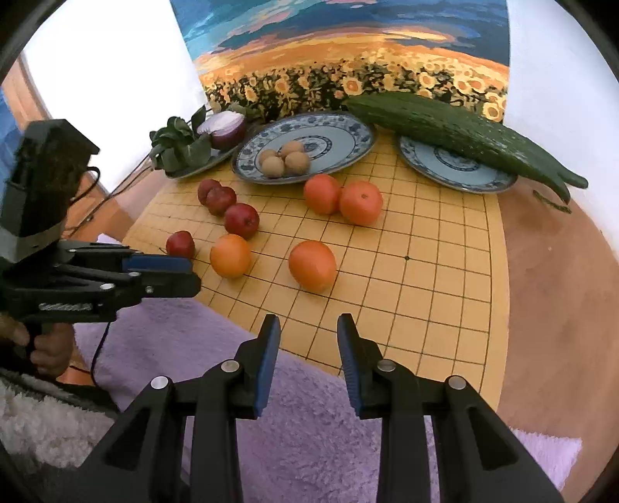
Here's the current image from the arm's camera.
Which object has the greater depth, the tan round fruit at (297, 163) or the blue plate at (336, 138)? the blue plate
Tell me the width of the orange at (312, 266) in the real world. roughly 3.0 cm
distance the blue plate at (336, 138) and the yellow gridded board at (422, 280) roughly 20.2 cm
Between the tan round fruit at (297, 163) and the orange at (312, 266), how far is it? roughly 11.6 cm
Distance of the yellow gridded board at (422, 280) from the lens? roughly 15.4 cm
